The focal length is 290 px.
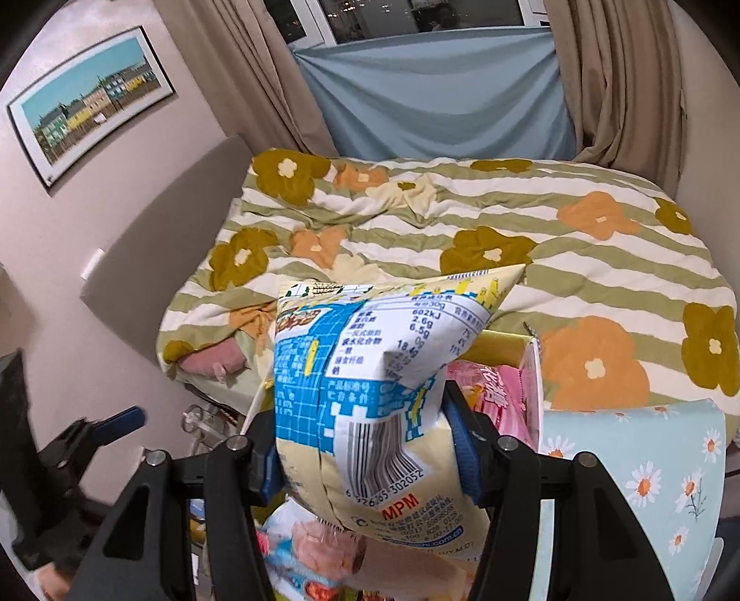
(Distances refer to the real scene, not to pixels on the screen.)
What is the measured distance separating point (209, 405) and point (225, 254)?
704 millimetres

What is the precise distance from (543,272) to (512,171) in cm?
48.1

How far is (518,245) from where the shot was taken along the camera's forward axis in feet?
2.183

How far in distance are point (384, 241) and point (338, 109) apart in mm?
856

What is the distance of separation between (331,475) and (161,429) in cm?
131.3

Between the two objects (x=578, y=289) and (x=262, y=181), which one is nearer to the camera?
(x=578, y=289)

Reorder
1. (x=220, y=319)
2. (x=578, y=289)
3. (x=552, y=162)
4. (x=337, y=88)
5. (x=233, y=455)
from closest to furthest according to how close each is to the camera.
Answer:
(x=233, y=455), (x=578, y=289), (x=220, y=319), (x=552, y=162), (x=337, y=88)

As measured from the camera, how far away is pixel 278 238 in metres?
0.938

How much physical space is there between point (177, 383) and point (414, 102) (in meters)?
1.642

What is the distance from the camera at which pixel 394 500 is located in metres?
0.074

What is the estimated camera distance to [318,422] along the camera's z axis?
7.3cm

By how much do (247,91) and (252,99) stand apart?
50 mm

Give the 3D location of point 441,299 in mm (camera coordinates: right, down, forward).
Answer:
(20, 0, 79)

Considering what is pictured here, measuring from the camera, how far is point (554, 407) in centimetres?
40.7

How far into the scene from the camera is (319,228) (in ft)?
3.249

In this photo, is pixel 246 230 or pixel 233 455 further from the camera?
pixel 246 230

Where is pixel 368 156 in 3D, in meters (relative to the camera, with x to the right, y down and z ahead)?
(-0.009, -0.755, 1.372)

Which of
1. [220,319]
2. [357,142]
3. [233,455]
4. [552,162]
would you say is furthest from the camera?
[357,142]

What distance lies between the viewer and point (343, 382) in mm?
73

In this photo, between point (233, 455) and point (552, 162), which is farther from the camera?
point (552, 162)

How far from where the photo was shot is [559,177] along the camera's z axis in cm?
74.0

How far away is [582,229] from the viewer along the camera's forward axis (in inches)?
24.60

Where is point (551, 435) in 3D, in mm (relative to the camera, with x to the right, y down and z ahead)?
(208, 152, 254)
